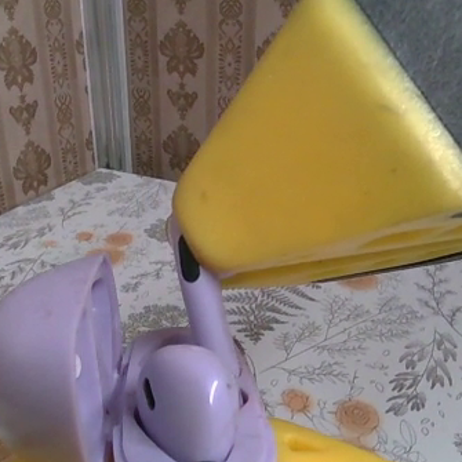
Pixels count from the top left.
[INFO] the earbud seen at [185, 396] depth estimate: 6.2cm
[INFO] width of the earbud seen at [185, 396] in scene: 1.3cm
